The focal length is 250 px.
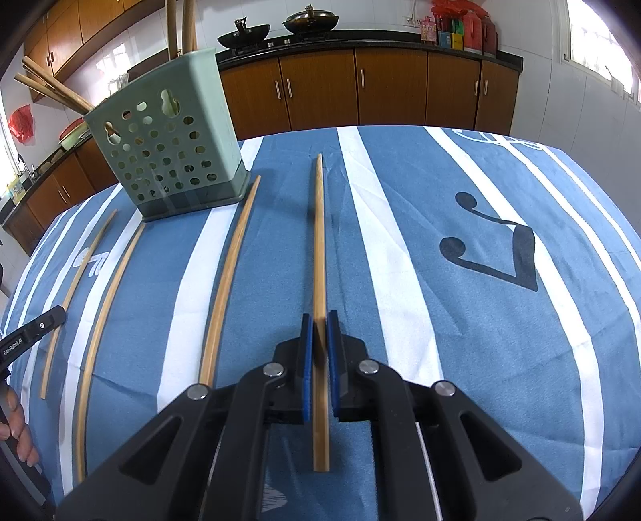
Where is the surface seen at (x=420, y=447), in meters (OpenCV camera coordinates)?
(0.024, 0.045, 0.043)

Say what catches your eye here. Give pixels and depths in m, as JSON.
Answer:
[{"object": "holder", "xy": [168, 160], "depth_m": 0.172}]

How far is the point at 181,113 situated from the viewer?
0.461ft

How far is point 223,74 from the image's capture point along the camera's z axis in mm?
899

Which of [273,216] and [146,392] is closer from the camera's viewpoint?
[146,392]

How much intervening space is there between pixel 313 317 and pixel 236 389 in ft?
0.23

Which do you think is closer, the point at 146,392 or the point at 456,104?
the point at 146,392

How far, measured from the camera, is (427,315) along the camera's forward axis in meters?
0.13

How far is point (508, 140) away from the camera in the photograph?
0.941 feet

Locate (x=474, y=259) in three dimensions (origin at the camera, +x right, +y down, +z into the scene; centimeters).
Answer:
(10.7, -0.1, 14.6)

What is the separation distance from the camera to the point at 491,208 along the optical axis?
178mm

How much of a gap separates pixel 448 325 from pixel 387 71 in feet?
4.46

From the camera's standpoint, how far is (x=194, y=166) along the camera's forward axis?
181mm

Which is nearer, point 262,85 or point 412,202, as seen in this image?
point 412,202

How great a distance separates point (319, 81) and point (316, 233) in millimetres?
1217

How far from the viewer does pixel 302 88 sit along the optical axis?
1.02m

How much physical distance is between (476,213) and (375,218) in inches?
3.62

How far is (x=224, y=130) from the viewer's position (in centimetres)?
17.7
